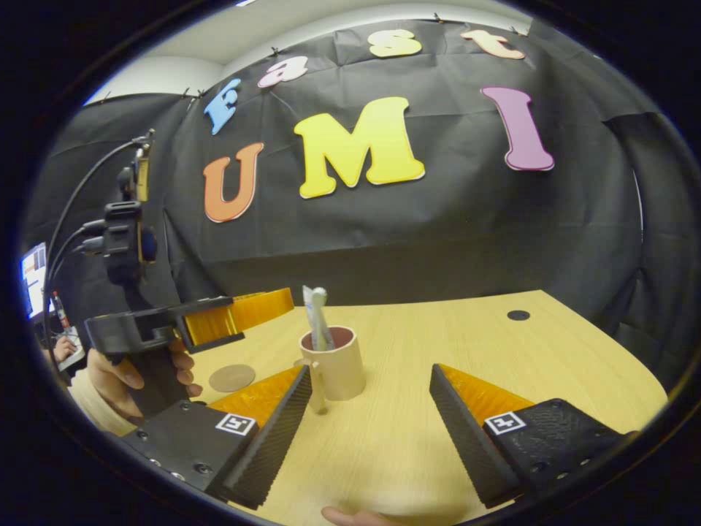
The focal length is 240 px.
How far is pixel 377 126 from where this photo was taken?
0.54 m

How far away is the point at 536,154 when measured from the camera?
1.231 ft

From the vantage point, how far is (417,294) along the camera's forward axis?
608 mm

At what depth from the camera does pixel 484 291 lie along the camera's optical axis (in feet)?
1.81

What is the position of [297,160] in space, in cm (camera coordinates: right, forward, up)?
(-17.0, 65.2, 36.2)

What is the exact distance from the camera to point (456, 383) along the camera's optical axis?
104mm

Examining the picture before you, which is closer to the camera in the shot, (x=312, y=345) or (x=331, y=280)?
(x=312, y=345)

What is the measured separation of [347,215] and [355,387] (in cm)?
47.4

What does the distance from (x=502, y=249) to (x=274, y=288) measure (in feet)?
2.24

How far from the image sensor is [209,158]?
77.3 cm

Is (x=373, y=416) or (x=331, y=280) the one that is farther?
(x=331, y=280)

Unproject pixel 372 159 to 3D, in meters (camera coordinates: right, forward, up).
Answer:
(0.055, 0.568, 0.315)

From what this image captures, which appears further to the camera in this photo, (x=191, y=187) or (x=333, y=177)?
(x=191, y=187)

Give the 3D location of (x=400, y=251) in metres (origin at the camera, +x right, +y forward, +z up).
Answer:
(0.127, 0.584, 0.033)

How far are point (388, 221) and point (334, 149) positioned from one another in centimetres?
29.2

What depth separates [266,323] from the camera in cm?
59.9

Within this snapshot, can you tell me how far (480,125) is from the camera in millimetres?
428

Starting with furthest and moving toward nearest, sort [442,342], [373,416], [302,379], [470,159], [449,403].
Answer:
[470,159], [442,342], [373,416], [302,379], [449,403]

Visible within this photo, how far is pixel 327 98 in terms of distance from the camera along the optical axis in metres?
0.58

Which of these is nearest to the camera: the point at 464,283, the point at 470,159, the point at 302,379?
the point at 302,379

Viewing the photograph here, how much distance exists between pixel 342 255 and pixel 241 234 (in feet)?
1.25

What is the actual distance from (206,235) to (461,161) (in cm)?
91.4

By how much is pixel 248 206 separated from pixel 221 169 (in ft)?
0.88
